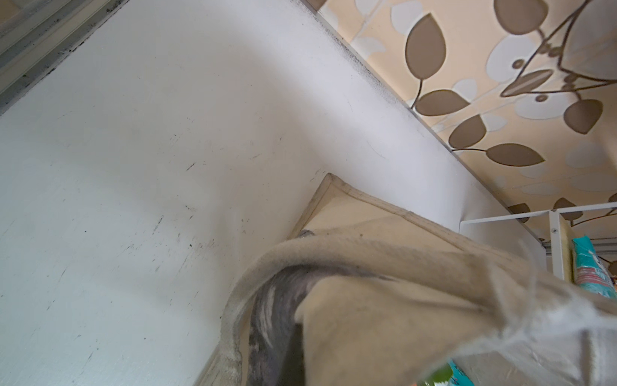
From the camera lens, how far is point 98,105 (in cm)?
26.2

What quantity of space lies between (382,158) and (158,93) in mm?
359

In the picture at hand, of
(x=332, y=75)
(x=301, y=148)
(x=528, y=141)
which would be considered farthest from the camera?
(x=528, y=141)

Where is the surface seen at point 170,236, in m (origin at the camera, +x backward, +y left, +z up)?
(-0.268, 0.146, -0.043)

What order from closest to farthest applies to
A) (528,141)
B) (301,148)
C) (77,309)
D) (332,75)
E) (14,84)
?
1. (77,309)
2. (14,84)
3. (301,148)
4. (332,75)
5. (528,141)

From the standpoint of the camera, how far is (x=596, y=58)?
0.388 meters

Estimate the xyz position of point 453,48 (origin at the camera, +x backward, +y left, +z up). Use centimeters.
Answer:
(-44.9, -26.0, 24.2)

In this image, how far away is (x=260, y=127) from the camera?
0.351m

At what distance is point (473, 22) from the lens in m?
0.409

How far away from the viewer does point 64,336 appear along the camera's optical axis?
0.700 feet

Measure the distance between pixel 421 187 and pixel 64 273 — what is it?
534 millimetres

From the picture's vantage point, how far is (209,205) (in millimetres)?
295

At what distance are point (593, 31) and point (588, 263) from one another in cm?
32.6

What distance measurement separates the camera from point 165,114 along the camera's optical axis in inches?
11.53

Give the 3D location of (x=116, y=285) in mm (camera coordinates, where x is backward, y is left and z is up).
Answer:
(-237, 180, -81)

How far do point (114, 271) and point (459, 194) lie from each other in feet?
2.101

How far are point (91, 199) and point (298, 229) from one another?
0.730 ft

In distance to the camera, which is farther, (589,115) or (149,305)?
(589,115)

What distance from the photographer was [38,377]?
20.1 cm

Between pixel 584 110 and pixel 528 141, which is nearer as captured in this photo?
pixel 584 110

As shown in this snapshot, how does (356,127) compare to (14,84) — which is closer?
(14,84)

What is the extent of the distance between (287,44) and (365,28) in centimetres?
16.9

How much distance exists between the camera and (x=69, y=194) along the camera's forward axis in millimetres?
235
